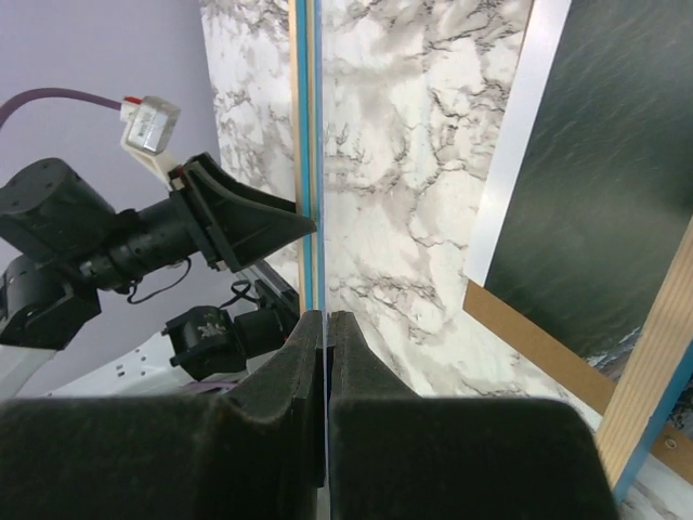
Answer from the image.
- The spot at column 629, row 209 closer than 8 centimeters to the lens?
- no
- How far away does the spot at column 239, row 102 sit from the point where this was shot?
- 57 centimeters
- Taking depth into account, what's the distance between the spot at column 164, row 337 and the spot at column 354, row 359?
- 50 centimeters
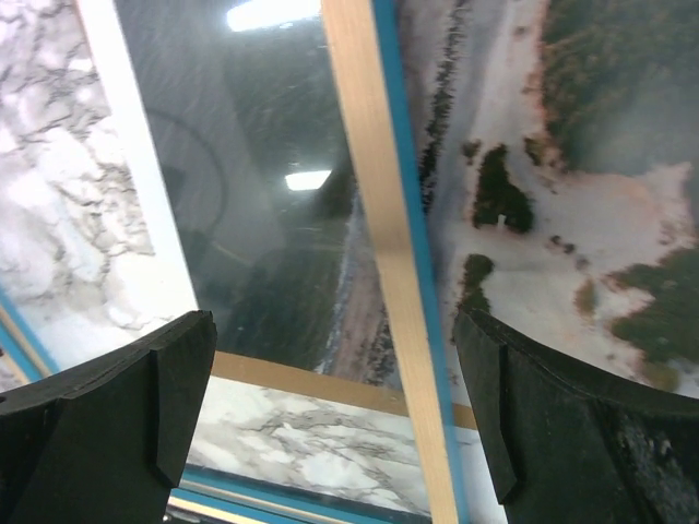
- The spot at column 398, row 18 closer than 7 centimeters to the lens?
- no
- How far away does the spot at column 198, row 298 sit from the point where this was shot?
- 23 centimeters
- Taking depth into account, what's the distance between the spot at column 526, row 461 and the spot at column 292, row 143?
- 13 centimeters
